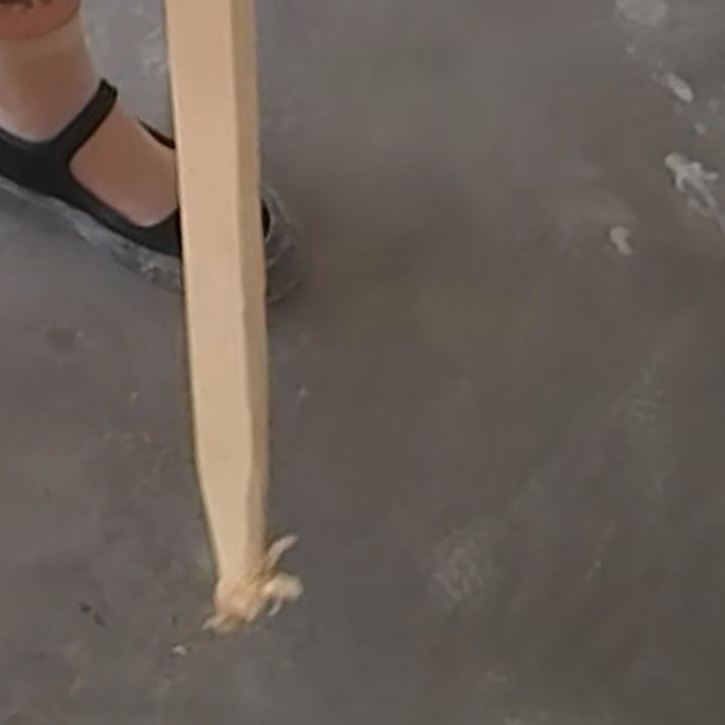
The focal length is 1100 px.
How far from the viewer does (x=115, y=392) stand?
62.4 cm

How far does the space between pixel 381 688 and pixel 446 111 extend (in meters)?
0.42

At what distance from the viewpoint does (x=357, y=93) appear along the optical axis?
0.79 metres

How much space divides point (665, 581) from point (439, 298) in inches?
8.30

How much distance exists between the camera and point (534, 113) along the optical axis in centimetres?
79.0

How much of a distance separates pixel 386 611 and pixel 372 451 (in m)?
0.09

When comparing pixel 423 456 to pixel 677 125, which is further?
pixel 677 125

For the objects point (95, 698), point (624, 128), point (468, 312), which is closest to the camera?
point (95, 698)

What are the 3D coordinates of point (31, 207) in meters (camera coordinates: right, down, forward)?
(-0.207, -0.097, 0.672)

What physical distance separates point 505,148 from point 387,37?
124mm

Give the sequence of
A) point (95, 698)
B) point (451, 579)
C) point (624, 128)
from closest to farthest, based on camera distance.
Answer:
point (95, 698), point (451, 579), point (624, 128)

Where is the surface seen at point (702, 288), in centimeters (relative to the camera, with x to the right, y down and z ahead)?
(20.7, -4.5, 71.8)

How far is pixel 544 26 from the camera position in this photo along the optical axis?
0.85m

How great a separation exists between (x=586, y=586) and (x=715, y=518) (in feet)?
0.29

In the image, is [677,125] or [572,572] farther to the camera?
[677,125]

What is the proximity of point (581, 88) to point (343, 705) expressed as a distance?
0.48 meters

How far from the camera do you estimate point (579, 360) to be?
26.59 inches

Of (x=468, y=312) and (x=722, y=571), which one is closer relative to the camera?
(x=722, y=571)

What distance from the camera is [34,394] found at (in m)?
0.62

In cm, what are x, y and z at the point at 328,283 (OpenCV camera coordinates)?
(-2.2, -4.8, 68.5)

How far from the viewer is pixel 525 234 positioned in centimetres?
73.8

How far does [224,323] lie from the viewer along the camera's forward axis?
1.502 feet

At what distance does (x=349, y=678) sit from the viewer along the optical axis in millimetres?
550
